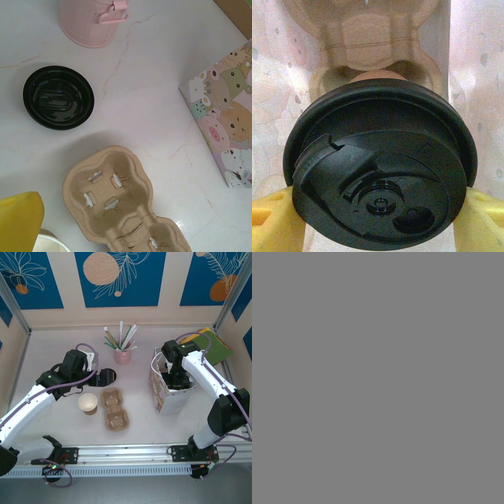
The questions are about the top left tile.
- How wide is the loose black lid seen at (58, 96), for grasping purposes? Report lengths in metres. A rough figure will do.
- Just about 0.09 metres.
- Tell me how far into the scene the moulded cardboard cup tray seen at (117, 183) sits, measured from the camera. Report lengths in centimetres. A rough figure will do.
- 30 centimetres.
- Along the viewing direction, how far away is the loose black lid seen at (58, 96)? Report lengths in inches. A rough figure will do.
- That's 12 inches.
